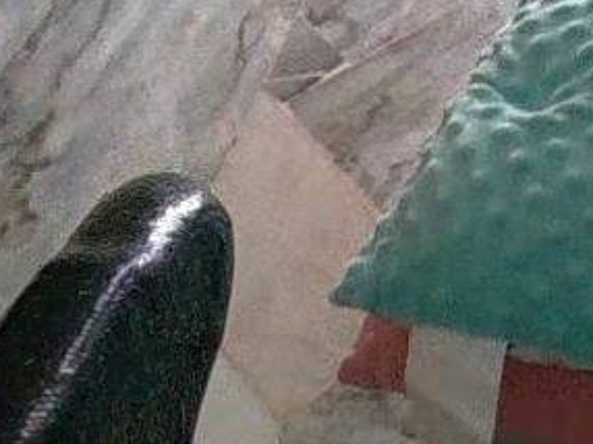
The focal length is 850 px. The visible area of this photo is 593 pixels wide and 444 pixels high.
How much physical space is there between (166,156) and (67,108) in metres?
0.149

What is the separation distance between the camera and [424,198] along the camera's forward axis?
40.7cm

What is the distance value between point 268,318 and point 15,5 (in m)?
0.579

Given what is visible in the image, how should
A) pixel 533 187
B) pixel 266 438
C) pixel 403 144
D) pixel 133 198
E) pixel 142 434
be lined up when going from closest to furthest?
pixel 142 434 < pixel 133 198 < pixel 533 187 < pixel 266 438 < pixel 403 144

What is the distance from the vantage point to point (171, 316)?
0.084 meters

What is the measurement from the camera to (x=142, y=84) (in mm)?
1062

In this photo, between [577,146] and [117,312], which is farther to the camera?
[577,146]

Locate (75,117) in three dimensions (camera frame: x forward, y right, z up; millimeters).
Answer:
(1049, -254, 124)

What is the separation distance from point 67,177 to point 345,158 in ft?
1.021

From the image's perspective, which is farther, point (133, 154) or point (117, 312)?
point (133, 154)

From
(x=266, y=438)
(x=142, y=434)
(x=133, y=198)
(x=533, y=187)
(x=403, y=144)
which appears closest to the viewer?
(x=142, y=434)

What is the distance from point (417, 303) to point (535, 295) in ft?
0.185

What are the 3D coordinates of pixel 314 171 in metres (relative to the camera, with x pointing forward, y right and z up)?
(0.962, 0.022, 0.057)

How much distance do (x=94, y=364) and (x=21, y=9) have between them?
117.1 cm

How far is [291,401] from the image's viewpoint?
0.835 meters

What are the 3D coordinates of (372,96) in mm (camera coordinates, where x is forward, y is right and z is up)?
(1005, 91, 149)

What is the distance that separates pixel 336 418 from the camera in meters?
0.819

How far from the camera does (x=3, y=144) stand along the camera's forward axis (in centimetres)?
104.4

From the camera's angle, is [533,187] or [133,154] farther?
[133,154]

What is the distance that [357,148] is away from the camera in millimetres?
968

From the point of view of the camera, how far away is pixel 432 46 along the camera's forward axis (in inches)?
40.69

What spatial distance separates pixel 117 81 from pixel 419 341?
2.475ft

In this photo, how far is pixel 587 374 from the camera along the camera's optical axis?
38.5 cm
